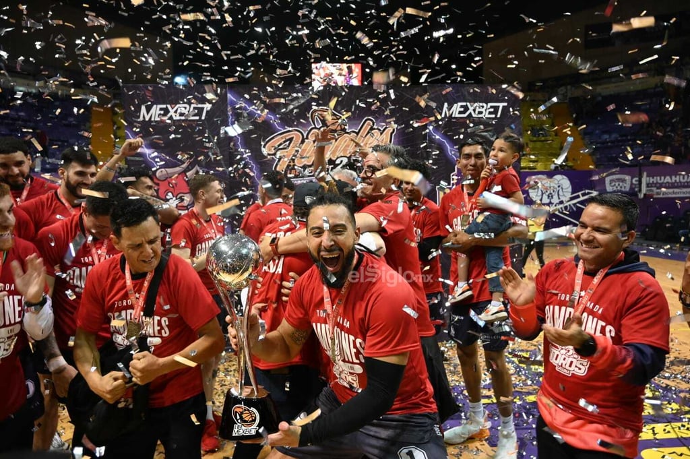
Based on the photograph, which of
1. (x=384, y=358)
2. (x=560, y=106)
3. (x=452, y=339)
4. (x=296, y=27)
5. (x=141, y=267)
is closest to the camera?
(x=384, y=358)

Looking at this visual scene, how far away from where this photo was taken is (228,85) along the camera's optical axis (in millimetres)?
6758

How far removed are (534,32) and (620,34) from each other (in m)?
2.63

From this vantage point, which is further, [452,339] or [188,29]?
[188,29]

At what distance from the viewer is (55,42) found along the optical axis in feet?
45.1

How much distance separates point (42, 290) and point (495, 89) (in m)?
5.85

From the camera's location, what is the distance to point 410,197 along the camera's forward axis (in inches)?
191

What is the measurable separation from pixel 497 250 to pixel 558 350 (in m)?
1.73

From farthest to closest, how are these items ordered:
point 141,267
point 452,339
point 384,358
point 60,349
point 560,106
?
1. point 560,106
2. point 452,339
3. point 60,349
4. point 141,267
5. point 384,358

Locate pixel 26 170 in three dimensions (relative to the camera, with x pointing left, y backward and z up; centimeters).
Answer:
(251, -420, 46)

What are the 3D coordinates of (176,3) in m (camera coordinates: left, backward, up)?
(2.92, -9.21, 3.91)

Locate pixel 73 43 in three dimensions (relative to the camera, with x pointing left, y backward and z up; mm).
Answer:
(7210, -14102, 4932)

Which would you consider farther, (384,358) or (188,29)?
(188,29)

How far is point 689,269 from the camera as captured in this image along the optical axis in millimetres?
2820

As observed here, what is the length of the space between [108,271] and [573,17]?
55.8 ft

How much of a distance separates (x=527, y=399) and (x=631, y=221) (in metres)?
2.88

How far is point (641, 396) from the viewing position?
2389mm

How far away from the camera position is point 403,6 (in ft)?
33.2

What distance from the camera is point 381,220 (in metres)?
3.21

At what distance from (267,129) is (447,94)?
237cm

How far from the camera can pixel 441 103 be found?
6.87 meters

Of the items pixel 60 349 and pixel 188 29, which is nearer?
pixel 60 349

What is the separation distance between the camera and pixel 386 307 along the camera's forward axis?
238 cm
